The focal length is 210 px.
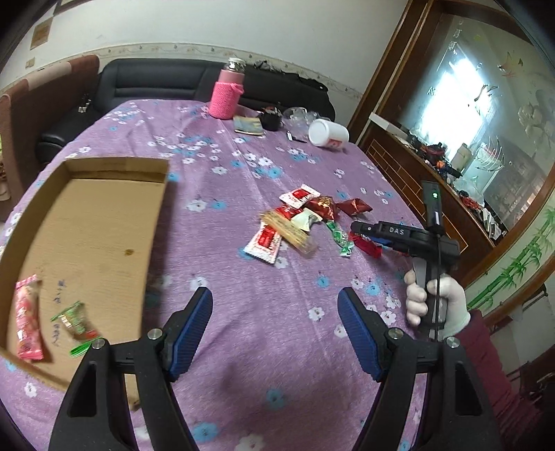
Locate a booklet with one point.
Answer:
[248, 125]

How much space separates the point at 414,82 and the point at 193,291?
178.6 centimetres

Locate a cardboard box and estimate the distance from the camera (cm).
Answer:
[103,221], 20.5 cm

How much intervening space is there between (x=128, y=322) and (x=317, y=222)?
30.3 cm

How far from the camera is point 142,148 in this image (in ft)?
1.057

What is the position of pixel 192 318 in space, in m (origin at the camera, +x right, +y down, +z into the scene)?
(-0.037, 0.038, 0.085)

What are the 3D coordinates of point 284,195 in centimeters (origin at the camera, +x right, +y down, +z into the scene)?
(1.5, -6.2, 35.0)

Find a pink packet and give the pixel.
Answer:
(27, 315)

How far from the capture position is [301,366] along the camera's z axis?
18.2 centimetres

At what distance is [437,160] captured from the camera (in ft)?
2.913

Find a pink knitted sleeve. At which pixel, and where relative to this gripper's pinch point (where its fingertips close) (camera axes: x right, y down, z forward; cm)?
(225, 97), offset (-13.6, -40.6, 35.5)

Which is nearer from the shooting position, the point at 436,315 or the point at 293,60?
the point at 436,315

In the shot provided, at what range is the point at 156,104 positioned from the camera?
49.1cm

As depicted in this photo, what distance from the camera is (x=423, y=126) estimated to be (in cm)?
110.5

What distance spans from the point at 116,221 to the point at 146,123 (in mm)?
329

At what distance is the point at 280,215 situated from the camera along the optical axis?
1.015 ft

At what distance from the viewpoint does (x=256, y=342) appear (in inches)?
7.37

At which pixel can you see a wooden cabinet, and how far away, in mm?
(416,166), 948 mm

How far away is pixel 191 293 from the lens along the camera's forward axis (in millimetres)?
199

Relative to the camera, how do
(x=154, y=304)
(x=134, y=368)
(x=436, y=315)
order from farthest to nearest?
(x=436, y=315) > (x=154, y=304) > (x=134, y=368)

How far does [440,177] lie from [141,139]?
1.201 meters

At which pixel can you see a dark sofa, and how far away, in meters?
[156, 83], 0.992 meters

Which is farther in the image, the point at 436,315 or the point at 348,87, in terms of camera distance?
the point at 348,87
